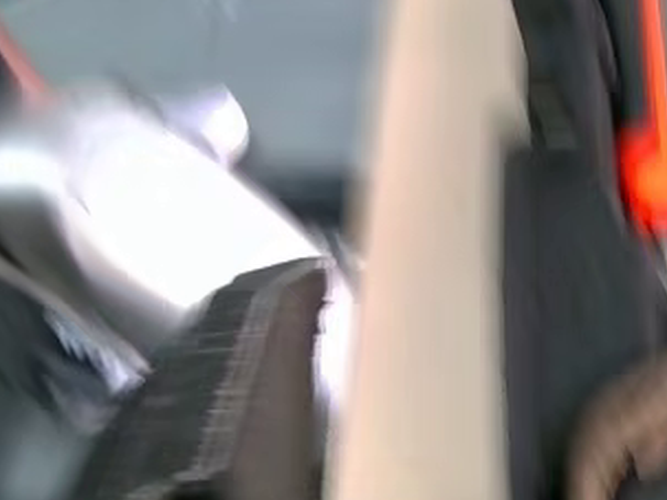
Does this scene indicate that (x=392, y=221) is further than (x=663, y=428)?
Yes

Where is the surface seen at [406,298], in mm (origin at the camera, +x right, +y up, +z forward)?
(16, -10, 187)

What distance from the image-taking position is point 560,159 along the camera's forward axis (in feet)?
0.540

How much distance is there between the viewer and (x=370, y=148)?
211 millimetres

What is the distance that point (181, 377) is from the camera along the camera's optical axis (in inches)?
3.02

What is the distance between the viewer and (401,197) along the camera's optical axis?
0.658 ft

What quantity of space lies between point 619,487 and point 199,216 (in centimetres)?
29.6

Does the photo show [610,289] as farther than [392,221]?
No

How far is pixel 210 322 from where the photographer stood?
0.281 ft

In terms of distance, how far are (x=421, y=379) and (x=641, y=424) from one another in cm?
5.2

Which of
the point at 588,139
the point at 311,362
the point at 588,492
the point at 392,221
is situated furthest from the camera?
the point at 392,221

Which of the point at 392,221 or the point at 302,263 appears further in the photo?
the point at 392,221

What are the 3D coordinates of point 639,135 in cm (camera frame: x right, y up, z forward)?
(6.0, 2.2, 16.5)

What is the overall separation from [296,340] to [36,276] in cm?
32.9

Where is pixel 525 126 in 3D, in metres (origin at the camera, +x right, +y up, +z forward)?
(0.045, 0.029, 0.203)

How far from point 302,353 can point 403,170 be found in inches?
4.41

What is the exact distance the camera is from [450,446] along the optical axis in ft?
0.551

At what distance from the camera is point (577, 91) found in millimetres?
170

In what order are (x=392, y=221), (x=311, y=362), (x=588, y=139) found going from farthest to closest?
(x=392, y=221) > (x=588, y=139) > (x=311, y=362)

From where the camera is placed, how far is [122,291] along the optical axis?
387mm

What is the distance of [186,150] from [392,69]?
0.212 metres

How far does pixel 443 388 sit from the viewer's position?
0.572 ft

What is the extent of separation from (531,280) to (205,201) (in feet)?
0.895
